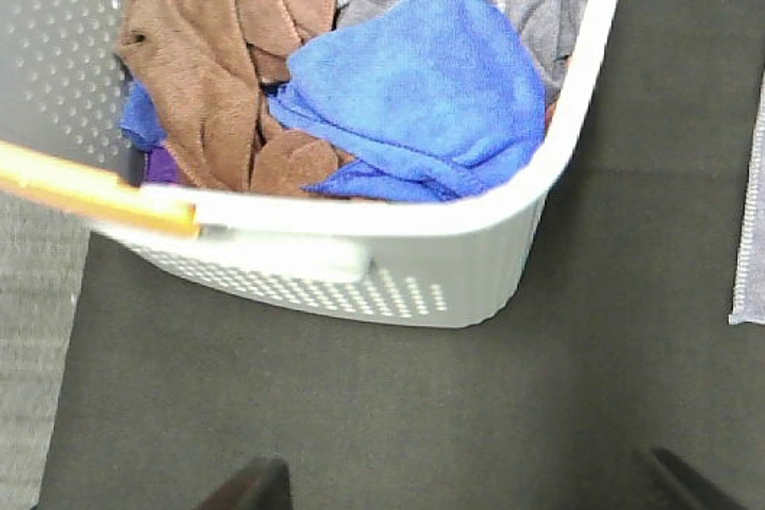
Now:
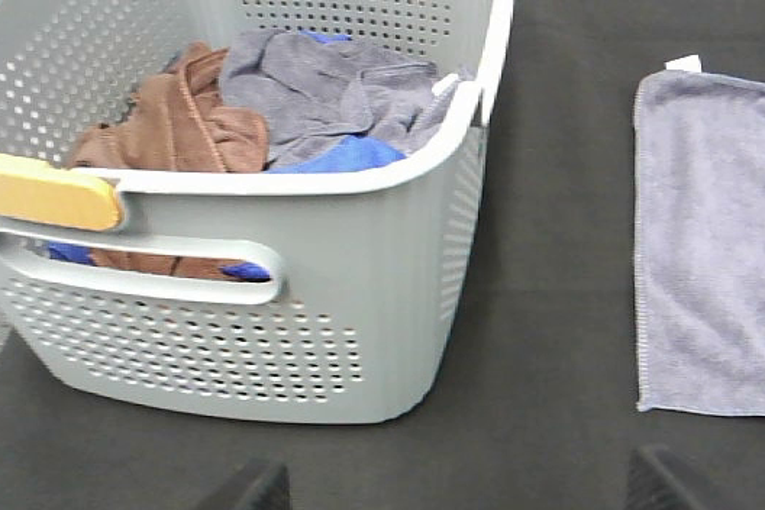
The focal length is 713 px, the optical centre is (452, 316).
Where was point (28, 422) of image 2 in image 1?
[134, 303]
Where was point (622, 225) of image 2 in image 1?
[747, 83]
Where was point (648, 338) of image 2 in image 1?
[753, 238]
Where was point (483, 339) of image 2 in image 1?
[572, 231]
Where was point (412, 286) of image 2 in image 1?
[503, 259]
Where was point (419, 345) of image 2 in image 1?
[506, 281]
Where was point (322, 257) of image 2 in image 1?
[411, 255]
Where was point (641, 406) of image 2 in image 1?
[732, 319]
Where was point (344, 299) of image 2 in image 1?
[432, 275]
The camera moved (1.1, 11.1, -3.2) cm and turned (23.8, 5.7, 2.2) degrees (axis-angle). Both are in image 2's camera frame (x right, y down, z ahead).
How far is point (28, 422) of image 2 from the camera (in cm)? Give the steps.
Same point in image 1: (134, 303)
Lens distortion: small
Without the rotation = (134, 303) rotated by (-23.8, -5.7, -2.2) degrees = (16, 640)
Parallax in y = 640 - 422 = 218 px
Pixels from centre = 640 - 316 = 324 px
Depth = (focal length × move down - pixels from centre × move ahead) / parallax = (713 × 11.1 - 324 × (-3.2)) / 218 = (7914.3 - (-1036.8)) / 218 = 8951.1 / 218 = 41.1 cm
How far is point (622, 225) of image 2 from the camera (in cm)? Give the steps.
Same point in image 1: (747, 83)
Lens distortion: small
Without the rotation = (747, 83) rotated by (-23.8, -5.7, -2.2) degrees = (652, 381)
Parallax in y = 381 - 225 = 156 px
Pixels from centre = 381 - 316 = 65 px
Depth = (focal length × move down - pixels from centre × move ahead) / parallax = (713 × 11.1 - 65 × (-3.2)) / 156 = (7914.3 - (-208)) / 156 = 8122.3 / 156 = 52.1 cm
